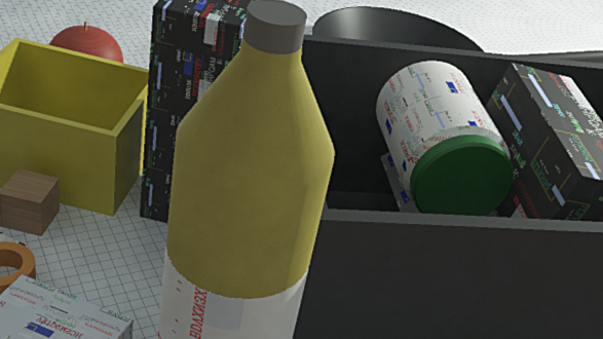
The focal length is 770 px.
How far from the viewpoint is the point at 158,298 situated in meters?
0.64

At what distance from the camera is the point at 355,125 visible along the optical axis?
2.440ft

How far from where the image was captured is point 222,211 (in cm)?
40.1

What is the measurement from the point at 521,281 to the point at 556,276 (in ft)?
0.08

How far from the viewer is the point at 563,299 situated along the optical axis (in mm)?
555

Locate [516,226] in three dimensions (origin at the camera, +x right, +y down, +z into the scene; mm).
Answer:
(142, 38, 507)

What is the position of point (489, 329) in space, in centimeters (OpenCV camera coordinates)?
(13.8, 11.7, 56.4)

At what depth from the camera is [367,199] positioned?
0.79 m

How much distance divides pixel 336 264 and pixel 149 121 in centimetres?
23.4

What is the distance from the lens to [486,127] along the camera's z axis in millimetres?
595

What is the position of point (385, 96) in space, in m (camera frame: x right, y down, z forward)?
(0.074, -0.064, 0.672)

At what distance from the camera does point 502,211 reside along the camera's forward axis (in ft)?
2.10

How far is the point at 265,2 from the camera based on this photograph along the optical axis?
387mm

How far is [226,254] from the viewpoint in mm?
416
